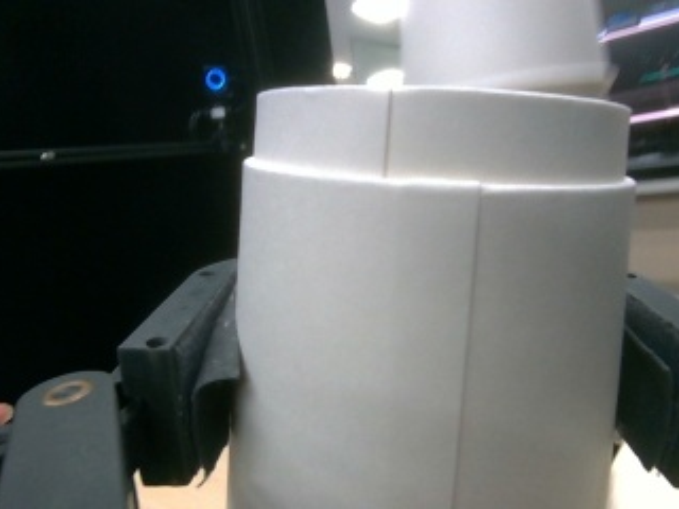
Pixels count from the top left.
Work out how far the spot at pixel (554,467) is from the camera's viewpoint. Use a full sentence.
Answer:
The range from the camera to the spot at pixel (554,467) is 6.4 cm.
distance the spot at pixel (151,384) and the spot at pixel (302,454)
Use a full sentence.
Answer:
The real-world distance between the spot at pixel (151,384) and the spot at pixel (302,454) is approximately 2.4 cm.
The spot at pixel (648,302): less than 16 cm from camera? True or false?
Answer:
True.
